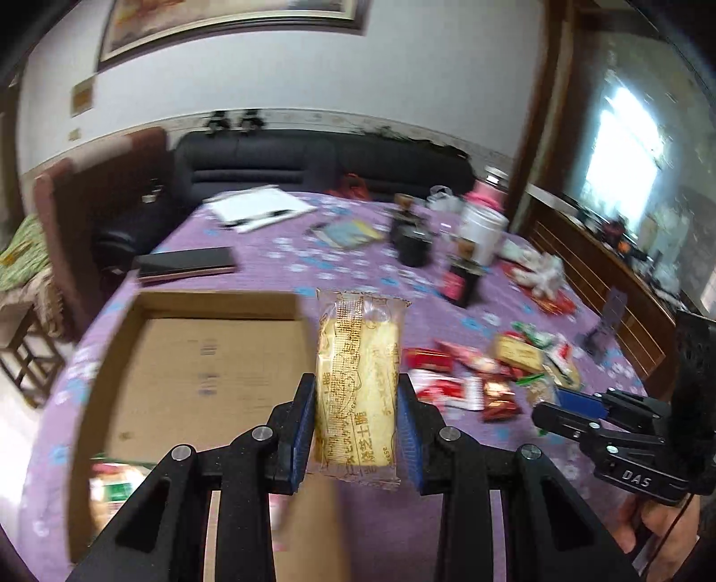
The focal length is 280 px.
Question: Which is farther away in this picture, the phone seen at (186, 264) or the open cardboard box seen at (134, 323)? Reply in plain English.
Answer: Between the phone seen at (186, 264) and the open cardboard box seen at (134, 323), the more distant from the lens is the phone.

Question: I want the one farther from the camera, the long yellow cake packet seen at (356, 385) or point (212, 173). Reply in plain English.
Answer: Depth comparison of the long yellow cake packet seen at (356, 385) and point (212, 173): the farther is point (212, 173).

Question: Now determine: point (353, 79) or point (539, 349), which is farther from the camera? Reply in plain English.
Answer: Comparing how far point (353, 79) and point (539, 349) are from the camera, the farther is point (353, 79).

Question: the depth at point (557, 314)? Reply in plain English.
Answer: The camera is separated from point (557, 314) by 42.0 centimeters.

Question: Is point (471, 239) more than 20 centimeters from where the picture was taken? Return a boolean.
Answer: true

